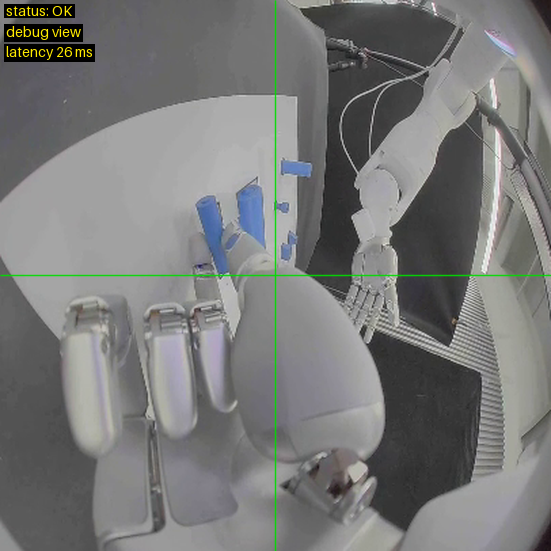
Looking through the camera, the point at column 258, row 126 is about 18.6 centimeters away.
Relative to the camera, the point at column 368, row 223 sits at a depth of 31.4 centimeters.
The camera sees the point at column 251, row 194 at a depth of 15.6 centimeters.
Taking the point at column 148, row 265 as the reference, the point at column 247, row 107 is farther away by 6.2 centimeters.
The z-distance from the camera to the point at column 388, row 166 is 31.0 centimeters.
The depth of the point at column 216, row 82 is 11.8 centimeters.
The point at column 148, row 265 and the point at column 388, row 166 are 41.2 centimeters apart.
